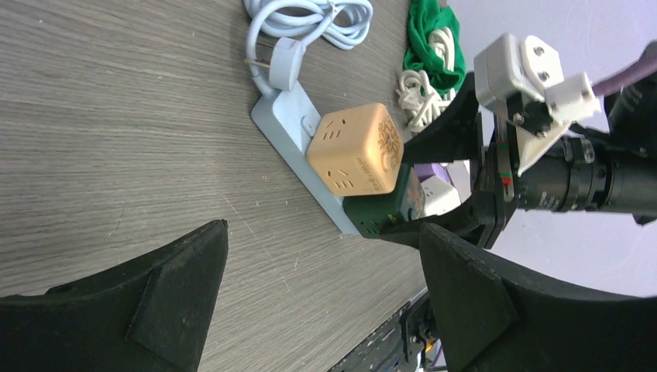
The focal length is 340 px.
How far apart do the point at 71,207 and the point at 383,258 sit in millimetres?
356

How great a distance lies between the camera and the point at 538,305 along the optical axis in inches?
2.56

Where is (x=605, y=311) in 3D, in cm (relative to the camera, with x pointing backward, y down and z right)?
(-5.0, 1.9, 4.1)

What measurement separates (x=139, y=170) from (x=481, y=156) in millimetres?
246

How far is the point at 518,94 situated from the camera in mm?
172

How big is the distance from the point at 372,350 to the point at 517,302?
381 millimetres

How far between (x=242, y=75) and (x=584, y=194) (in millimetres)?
260

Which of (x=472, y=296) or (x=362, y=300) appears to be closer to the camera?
(x=472, y=296)

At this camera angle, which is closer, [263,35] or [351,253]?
[263,35]

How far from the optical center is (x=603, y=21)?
2.099 ft

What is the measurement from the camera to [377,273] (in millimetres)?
431

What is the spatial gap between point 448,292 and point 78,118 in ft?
0.621

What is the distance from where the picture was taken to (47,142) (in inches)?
6.17

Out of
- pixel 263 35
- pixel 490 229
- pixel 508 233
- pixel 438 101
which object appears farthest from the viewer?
pixel 508 233

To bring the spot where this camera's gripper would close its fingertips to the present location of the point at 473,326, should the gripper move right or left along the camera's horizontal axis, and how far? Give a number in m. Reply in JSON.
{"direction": "right", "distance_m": 0.044}

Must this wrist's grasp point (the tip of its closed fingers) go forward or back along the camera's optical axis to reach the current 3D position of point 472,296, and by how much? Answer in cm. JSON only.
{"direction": "back", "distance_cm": 5.5}

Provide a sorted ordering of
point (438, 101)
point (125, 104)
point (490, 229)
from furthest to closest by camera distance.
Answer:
point (438, 101), point (490, 229), point (125, 104)

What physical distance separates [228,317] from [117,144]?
0.447 ft

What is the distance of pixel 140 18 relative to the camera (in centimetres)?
19.4

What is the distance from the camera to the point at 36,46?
155mm

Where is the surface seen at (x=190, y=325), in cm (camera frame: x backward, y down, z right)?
(-10.9, 4.5, -4.5)

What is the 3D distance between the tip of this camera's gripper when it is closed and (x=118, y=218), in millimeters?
116

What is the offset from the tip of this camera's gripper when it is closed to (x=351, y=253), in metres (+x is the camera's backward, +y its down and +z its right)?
(-0.230, 0.056, 0.029)

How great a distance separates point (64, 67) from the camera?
0.535ft

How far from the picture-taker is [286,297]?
11.35 inches

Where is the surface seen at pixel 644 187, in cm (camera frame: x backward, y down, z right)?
(-21.6, -0.1, 20.6)
